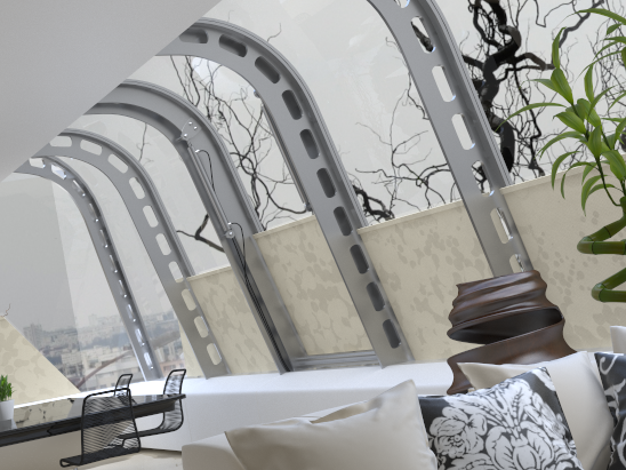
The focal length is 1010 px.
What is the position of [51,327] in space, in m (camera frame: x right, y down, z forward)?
(-2.91, 1.03, 11.24)

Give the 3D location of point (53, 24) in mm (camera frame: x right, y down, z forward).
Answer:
(-1347, -1084, 5328)

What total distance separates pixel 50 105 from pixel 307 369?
3.01 m

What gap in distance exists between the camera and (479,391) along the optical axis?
3152mm

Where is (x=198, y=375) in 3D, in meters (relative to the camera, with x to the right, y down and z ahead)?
(-1.22, 1.49, 10.66)

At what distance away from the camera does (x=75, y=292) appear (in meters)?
11.3

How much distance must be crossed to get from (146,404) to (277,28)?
111 inches

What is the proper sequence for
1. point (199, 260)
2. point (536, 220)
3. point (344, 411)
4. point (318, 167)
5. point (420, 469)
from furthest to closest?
point (199, 260) > point (318, 167) > point (536, 220) > point (344, 411) > point (420, 469)

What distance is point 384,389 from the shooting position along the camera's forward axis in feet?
22.3

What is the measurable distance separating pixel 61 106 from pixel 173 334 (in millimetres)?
4285

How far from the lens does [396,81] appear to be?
640 centimetres

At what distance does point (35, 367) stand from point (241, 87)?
5022 millimetres

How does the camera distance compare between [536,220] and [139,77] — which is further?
[139,77]

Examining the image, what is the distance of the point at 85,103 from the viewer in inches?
280

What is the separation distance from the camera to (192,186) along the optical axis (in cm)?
917

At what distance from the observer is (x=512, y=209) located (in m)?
5.93

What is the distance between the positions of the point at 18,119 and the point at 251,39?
1.76 m

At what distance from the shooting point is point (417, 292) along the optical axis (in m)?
6.98

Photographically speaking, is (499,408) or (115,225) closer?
(499,408)

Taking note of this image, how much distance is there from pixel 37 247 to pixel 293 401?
4415 millimetres

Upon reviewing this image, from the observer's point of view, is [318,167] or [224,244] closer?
[318,167]

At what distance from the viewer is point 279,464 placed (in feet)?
9.24

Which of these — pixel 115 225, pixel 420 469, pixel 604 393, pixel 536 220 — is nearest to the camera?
pixel 420 469
